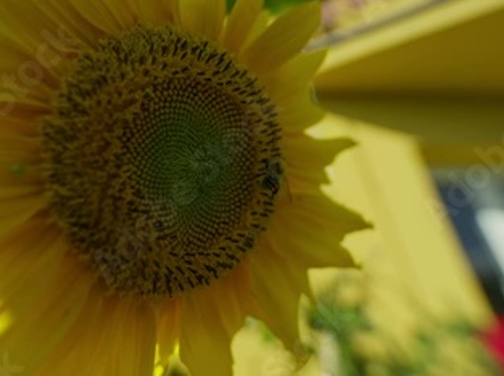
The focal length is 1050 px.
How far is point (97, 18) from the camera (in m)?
0.438
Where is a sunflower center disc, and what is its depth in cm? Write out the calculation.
Position in the image: (160, 159)
Edge pixels: (153, 28), (169, 294)
Apparent size = √((169 − 153)² + (294 − 28)²) = 266 px
Real size ≈ 11.5 cm
Distance = focal length × real size / apparent size = 1050 × 11.5 / 266 = 45.4 cm
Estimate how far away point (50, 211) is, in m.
0.437
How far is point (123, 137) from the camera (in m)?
0.445
